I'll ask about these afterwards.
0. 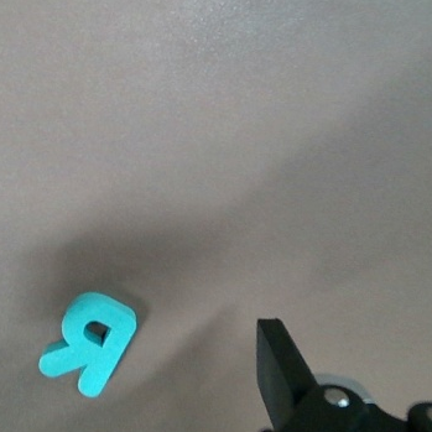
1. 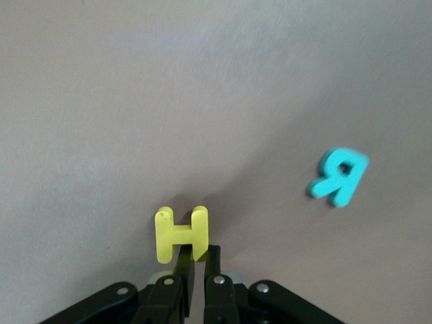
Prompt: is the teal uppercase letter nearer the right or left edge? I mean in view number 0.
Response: left

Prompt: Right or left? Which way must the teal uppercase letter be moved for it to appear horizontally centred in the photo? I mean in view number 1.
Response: left

